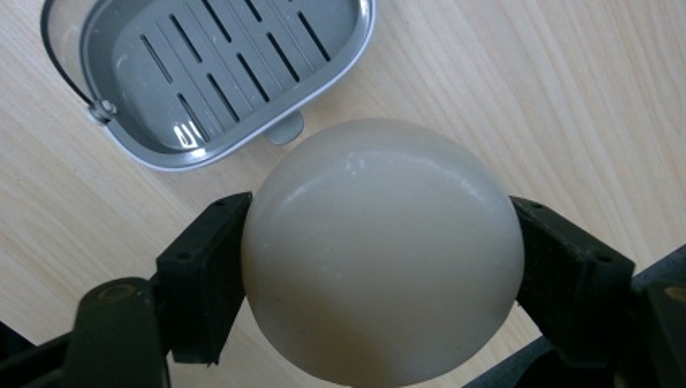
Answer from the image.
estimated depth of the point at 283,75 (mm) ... 158
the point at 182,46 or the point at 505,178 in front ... point at 182,46
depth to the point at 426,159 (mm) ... 71
